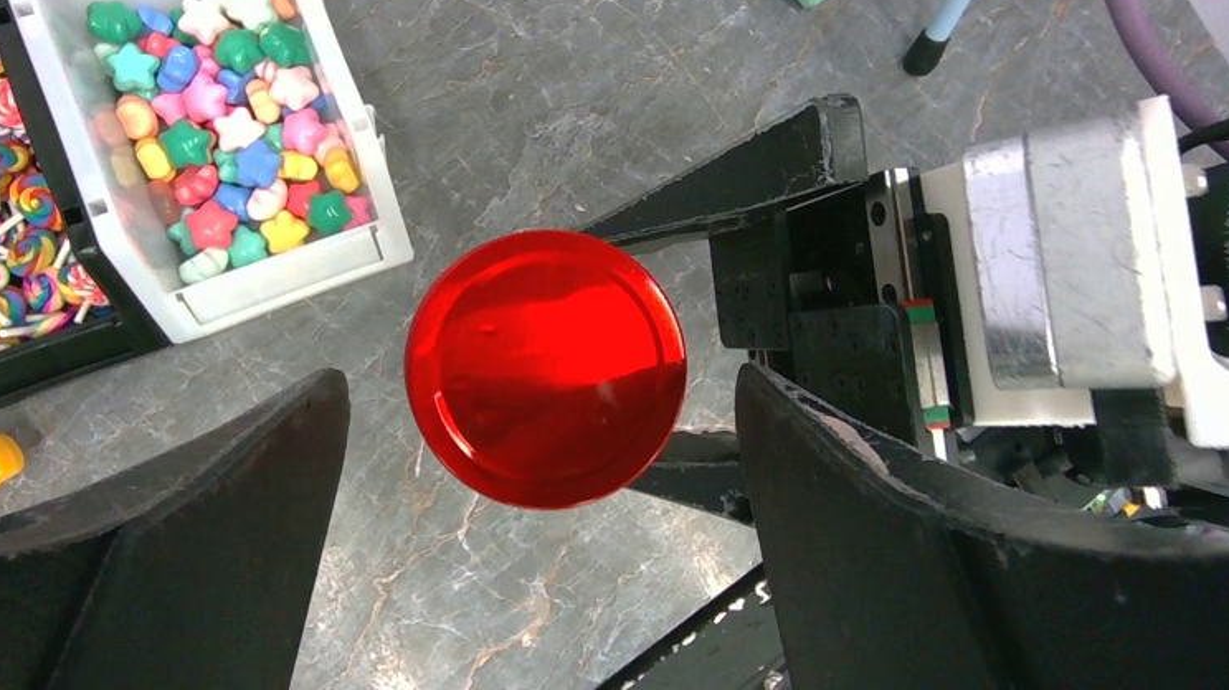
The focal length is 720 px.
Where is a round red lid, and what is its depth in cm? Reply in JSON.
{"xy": [547, 368], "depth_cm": 15.5}
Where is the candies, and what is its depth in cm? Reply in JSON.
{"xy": [225, 129], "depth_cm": 34.8}
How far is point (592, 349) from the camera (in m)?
0.16
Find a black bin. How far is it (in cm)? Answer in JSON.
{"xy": [2, 377], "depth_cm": 31.1}
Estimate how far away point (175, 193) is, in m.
0.35
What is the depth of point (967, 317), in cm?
15.9
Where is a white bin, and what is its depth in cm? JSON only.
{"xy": [362, 179], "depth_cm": 33.8}
